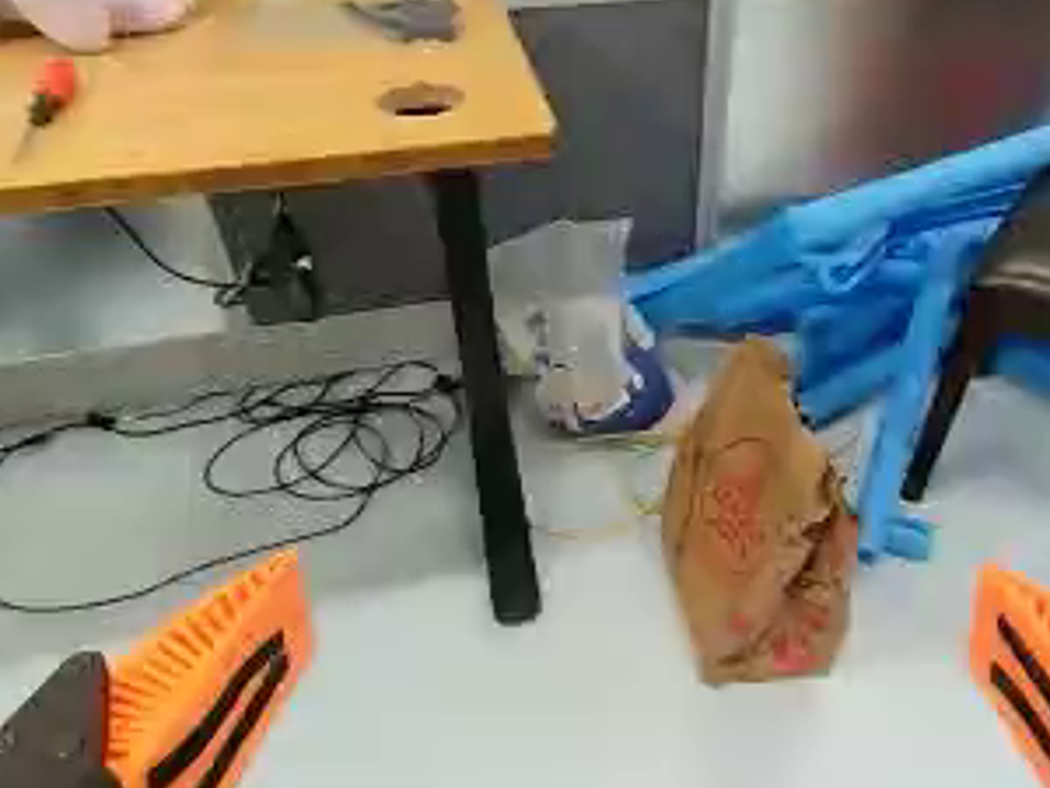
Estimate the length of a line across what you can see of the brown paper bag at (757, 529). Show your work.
True size ~ 40.3 cm
Edges: (714, 384), (800, 672)
Apparent size = sqrt((800 - 714)**2 + (672 - 384)**2) = 301 px
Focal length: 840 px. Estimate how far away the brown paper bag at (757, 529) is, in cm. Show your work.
Depth = focal length * true size / apparent size = 840 * 40.3 / 301 = 112.5 cm
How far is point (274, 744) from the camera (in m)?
1.03
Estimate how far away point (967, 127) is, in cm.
160.1
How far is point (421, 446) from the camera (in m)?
1.43
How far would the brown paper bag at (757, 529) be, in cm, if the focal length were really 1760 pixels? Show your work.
Depth = focal length * true size / apparent size = 1760 * 40.3 / 301 = 235.6 cm
